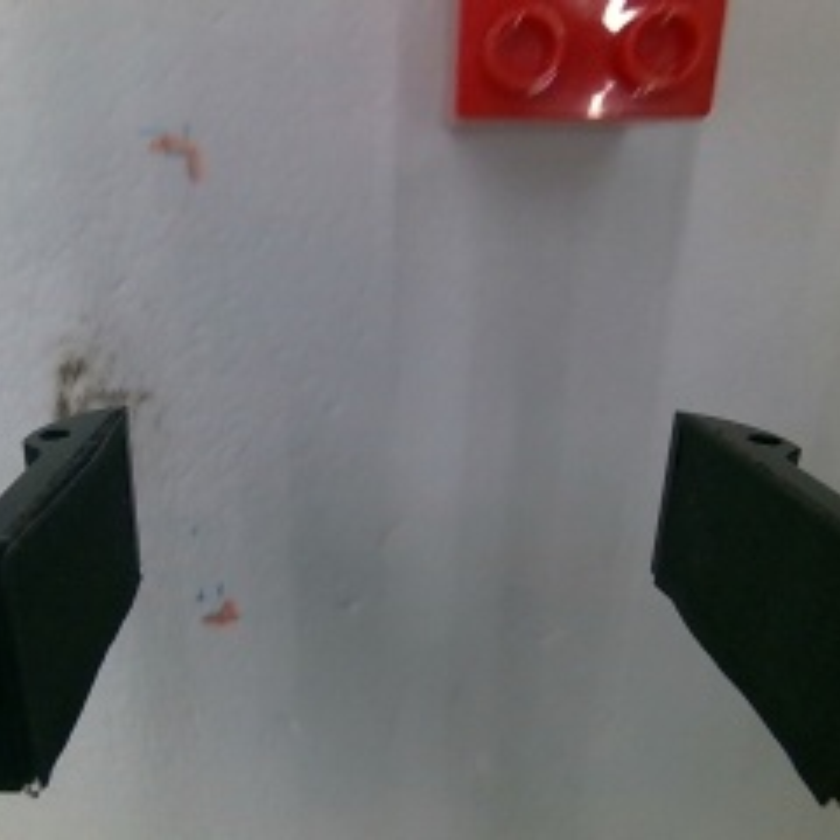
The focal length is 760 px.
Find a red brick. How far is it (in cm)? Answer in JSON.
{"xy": [589, 57], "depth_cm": 9.2}
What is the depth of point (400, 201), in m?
0.145
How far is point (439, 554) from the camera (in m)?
0.166
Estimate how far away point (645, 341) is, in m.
0.151
